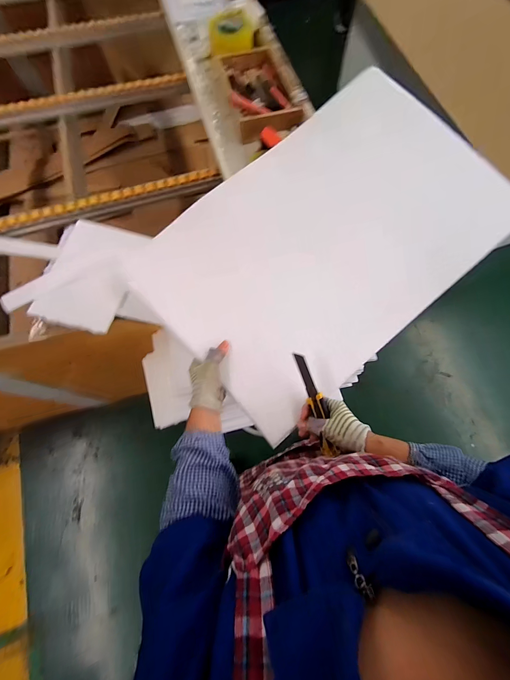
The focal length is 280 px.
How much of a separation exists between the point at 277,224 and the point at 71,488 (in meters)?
1.456

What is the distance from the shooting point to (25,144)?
63.42 inches

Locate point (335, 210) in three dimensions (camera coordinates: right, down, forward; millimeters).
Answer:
(185, -297, 651)

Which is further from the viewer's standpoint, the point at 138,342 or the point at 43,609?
the point at 43,609

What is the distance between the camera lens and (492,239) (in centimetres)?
57.0

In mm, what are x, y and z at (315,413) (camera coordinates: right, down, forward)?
(103, 125, 483)

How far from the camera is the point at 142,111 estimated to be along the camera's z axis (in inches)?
63.40

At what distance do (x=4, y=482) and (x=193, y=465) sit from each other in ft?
4.798

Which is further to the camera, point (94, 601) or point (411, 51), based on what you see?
point (411, 51)

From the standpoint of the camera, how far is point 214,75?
813mm

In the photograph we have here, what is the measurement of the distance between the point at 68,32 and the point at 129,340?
1100 millimetres

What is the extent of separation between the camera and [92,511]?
1.275m

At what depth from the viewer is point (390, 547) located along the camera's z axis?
194mm

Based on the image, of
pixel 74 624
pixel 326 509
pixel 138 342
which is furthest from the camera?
pixel 74 624

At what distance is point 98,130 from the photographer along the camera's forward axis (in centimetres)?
156.5

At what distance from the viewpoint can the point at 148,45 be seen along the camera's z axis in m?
1.552

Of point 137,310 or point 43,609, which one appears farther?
point 43,609

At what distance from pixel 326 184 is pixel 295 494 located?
0.619m

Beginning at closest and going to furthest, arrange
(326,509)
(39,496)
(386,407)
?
(326,509) → (39,496) → (386,407)

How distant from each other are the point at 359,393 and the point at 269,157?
1708mm

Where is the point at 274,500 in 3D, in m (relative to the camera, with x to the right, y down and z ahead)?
(0.020, 0.161, 0.285)

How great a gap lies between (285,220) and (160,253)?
0.313 meters

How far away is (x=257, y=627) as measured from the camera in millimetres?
197
